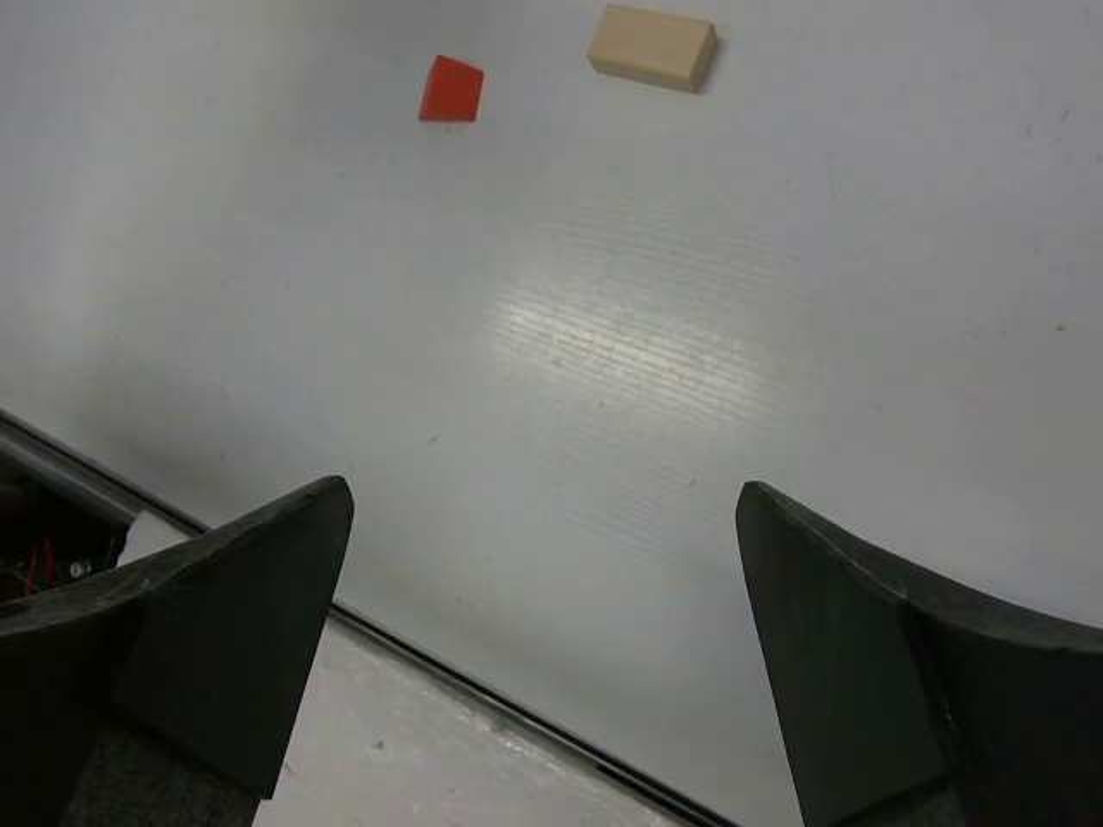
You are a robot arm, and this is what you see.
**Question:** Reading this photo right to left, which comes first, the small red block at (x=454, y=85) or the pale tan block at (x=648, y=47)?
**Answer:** the pale tan block

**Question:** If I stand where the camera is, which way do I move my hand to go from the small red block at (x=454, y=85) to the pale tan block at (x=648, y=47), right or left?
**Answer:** right

